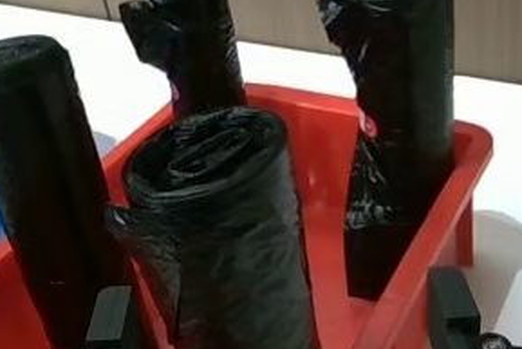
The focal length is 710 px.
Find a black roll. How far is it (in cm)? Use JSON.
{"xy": [181, 31], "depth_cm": 34.7}
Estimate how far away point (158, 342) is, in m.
0.341
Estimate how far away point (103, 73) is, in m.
0.621
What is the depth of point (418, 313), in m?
0.285
